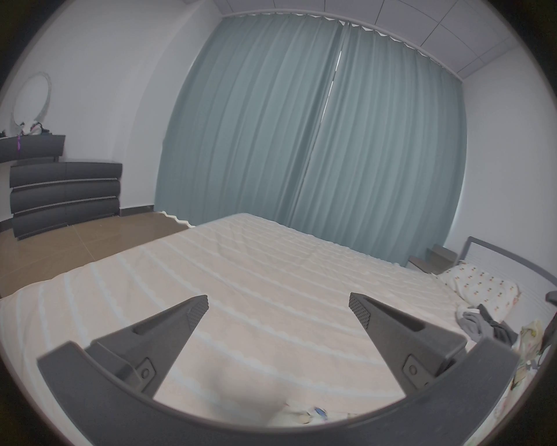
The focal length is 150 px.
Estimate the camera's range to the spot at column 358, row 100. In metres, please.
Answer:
0.985
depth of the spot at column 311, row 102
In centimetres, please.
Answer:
105.4
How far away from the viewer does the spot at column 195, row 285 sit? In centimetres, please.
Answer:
29.9
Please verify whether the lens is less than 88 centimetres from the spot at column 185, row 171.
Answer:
Nope
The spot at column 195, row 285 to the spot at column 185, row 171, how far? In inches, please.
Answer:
60.2
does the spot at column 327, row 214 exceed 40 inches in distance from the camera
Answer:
Yep
